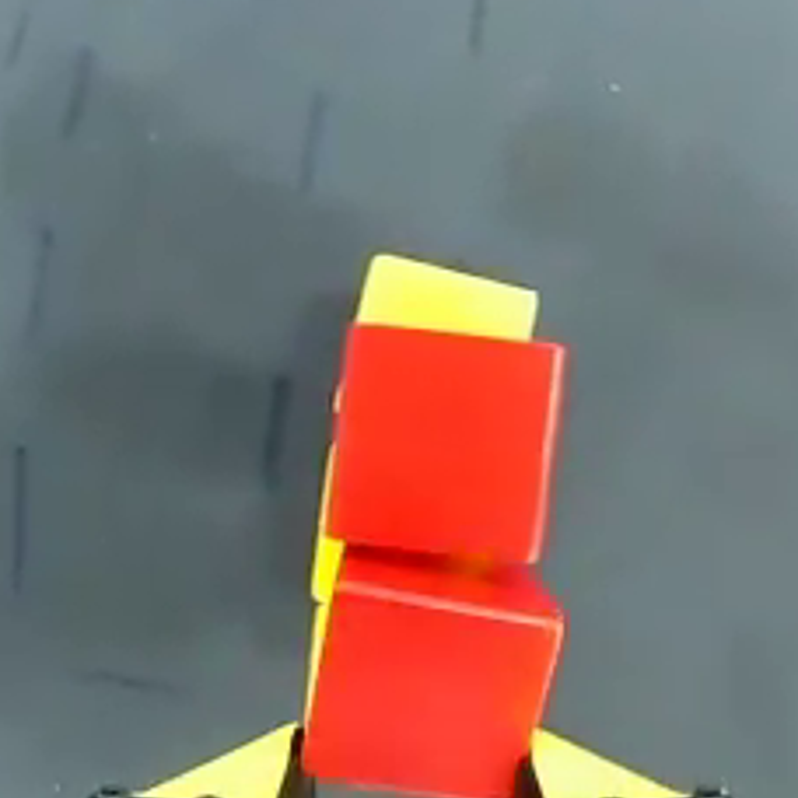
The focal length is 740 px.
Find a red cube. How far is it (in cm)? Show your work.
Position in the image: (449, 421)
Edge pixels: (433, 555), (457, 333)
Size in the image = √((457 - 433)² + (555 - 333)²) = 223 px
Actual size ≈ 3.0 cm
Depth = focal length · actual size / size in the image = 740 · 3.0 / 223 = 10.0 cm
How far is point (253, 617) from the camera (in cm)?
21.9
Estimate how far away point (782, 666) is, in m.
0.22
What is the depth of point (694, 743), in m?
0.22
